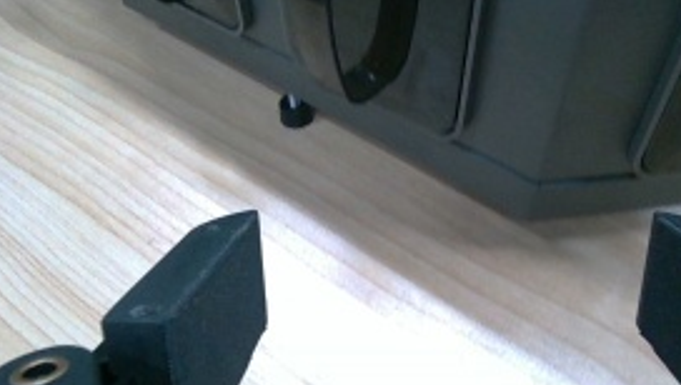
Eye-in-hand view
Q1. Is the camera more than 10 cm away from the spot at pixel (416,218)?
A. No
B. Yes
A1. B. Yes

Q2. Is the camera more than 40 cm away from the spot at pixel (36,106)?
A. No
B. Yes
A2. A. No

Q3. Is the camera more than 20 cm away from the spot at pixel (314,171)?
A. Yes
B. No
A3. A. Yes

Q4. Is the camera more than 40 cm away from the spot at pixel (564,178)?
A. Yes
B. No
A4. B. No

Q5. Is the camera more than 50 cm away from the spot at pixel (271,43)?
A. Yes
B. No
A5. B. No

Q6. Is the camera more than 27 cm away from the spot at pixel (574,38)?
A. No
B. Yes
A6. A. No

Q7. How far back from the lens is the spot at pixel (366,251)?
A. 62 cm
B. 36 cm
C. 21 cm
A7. C. 21 cm

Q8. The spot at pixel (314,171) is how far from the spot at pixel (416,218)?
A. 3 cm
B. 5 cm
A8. B. 5 cm

